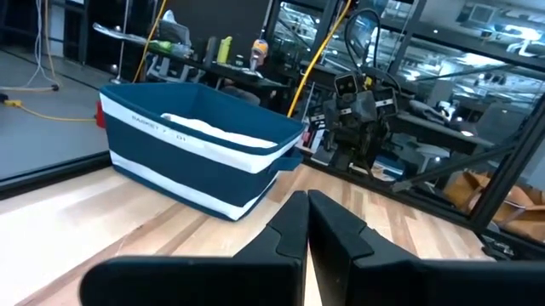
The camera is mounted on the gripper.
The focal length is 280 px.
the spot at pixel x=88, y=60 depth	4211mm
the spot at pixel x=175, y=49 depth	2426mm
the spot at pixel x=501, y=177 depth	652mm
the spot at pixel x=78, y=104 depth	2836mm
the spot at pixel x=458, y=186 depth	765mm
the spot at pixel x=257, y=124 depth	648mm
